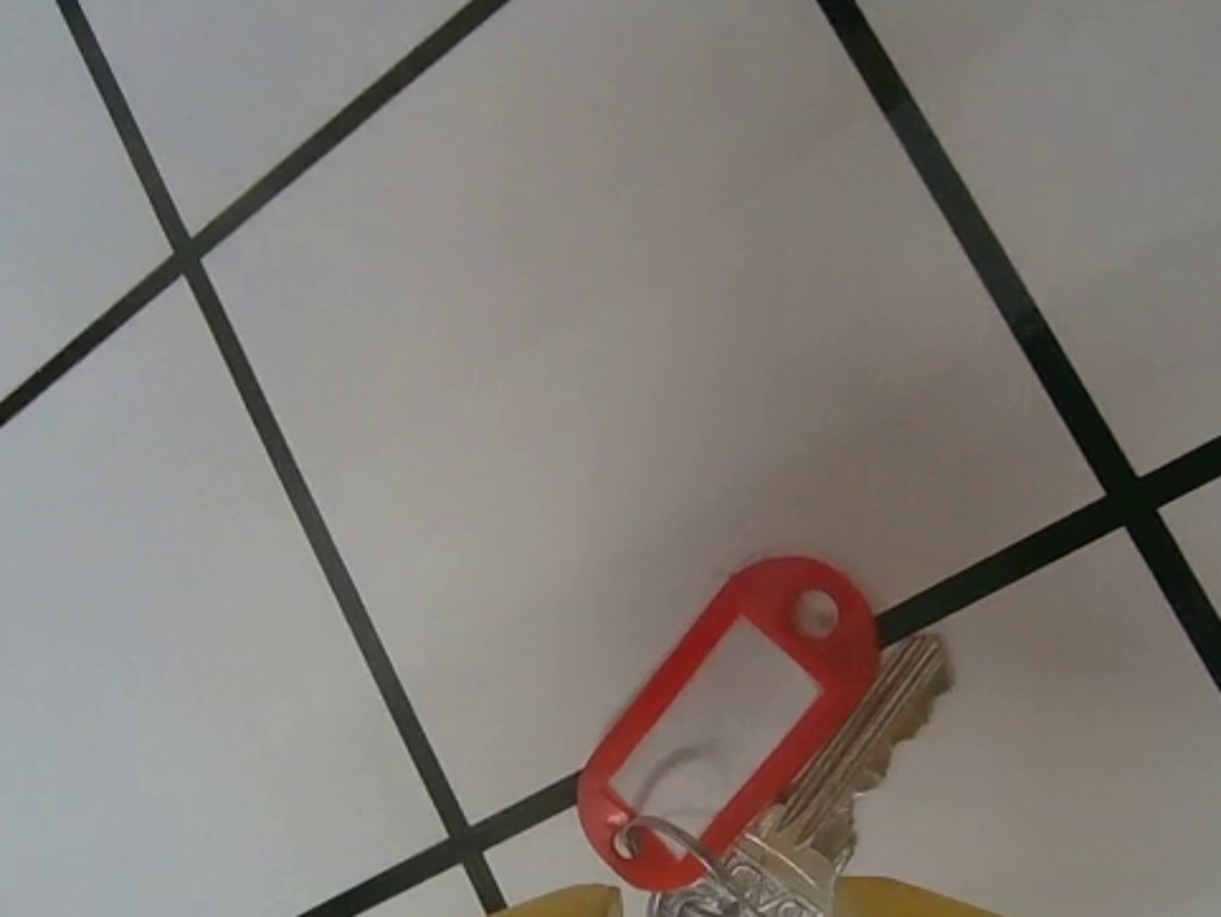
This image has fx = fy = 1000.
Question: If the camera rolled a half turn around its lens axis, which side of the image would the red key at column 794, row 601 be on, right or left?
Answer: left

Question: From which side should air be blown at the red key at column 794, row 601 to move it away from the photo's middle, left or right?
Answer: left

